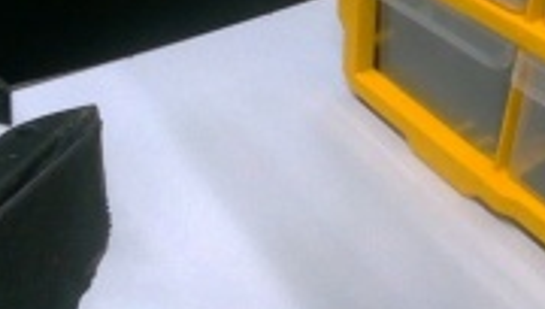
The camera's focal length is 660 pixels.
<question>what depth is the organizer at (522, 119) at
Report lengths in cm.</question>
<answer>33.3 centimetres from the camera.</answer>
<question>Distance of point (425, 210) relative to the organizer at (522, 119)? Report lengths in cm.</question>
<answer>Roughly 8.0 centimetres.</answer>
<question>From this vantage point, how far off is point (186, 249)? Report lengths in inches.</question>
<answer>The depth is 14.4 inches.</answer>
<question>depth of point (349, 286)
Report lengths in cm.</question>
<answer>Point (349, 286) sits about 34.3 centimetres away.</answer>
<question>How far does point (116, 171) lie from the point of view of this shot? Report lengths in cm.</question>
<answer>41.8 centimetres, roughly.</answer>
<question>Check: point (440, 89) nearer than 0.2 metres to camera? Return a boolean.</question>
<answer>false</answer>
